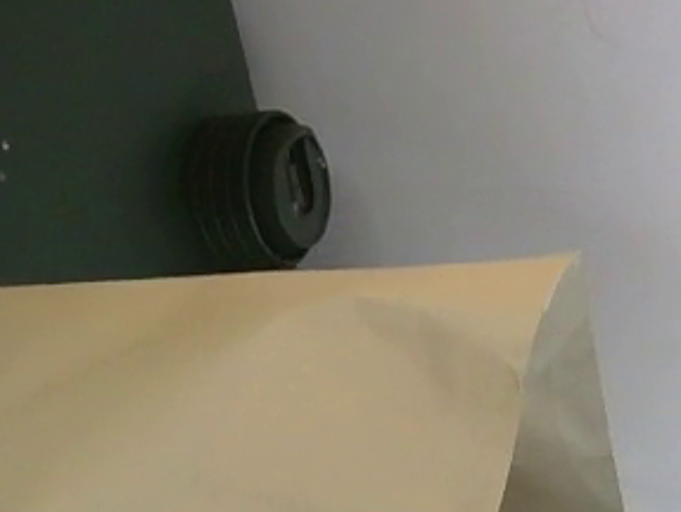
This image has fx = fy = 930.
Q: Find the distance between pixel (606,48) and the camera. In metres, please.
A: 0.573
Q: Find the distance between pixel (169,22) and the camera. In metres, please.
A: 0.527
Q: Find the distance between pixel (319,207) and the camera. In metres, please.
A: 0.562
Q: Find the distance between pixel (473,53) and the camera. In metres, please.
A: 0.604
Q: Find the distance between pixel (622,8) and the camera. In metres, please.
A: 0.562
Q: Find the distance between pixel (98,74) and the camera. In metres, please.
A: 0.470
